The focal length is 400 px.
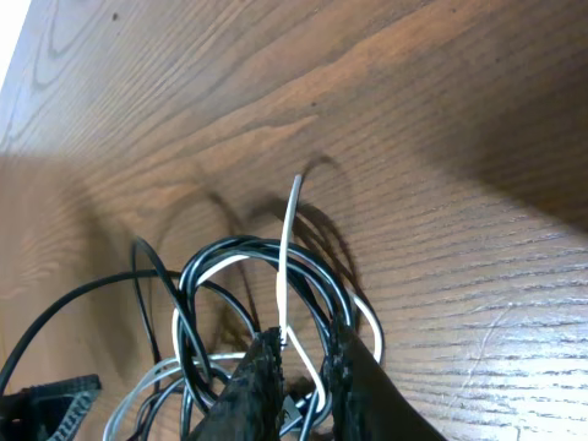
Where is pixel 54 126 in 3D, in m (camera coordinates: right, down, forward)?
(-0.287, -0.113, 0.470)

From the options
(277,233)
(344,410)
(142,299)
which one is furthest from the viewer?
(142,299)

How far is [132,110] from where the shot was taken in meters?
0.320

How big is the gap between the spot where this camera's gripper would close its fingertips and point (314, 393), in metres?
0.110

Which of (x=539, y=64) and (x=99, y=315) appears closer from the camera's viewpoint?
(x=539, y=64)

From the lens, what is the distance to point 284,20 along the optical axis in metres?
0.194

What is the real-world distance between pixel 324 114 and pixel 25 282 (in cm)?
66.4

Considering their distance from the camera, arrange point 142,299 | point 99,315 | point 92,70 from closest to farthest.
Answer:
1. point 142,299
2. point 92,70
3. point 99,315

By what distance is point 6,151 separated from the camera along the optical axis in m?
0.667

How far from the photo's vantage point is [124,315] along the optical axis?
1.203ft

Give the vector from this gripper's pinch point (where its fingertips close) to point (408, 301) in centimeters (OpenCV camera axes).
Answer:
(4.7, -0.2, 6.6)

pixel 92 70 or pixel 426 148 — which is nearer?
pixel 426 148

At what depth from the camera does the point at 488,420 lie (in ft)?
0.467

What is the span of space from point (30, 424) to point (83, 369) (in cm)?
14.9

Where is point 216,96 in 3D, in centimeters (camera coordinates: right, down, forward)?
(-4.7, -7.5, 23.9)

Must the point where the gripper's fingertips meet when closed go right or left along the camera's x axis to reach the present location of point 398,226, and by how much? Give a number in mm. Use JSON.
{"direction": "right", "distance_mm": 43}

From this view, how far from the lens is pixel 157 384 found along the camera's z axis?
321 mm

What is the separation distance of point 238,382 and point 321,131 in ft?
0.441

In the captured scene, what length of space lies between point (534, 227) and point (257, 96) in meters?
0.146

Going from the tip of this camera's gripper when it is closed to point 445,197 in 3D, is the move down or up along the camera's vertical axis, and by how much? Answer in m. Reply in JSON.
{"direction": "up", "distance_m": 0.043}

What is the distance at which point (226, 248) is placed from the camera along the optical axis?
194 mm

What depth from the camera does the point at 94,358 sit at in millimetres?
433

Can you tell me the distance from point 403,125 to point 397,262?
0.180ft

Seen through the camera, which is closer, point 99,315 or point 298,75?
point 298,75

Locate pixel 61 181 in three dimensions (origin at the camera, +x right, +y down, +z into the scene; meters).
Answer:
(-0.274, -0.046, 0.464)

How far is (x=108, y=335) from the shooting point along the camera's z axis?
15.67 inches

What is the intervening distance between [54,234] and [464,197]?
514 millimetres
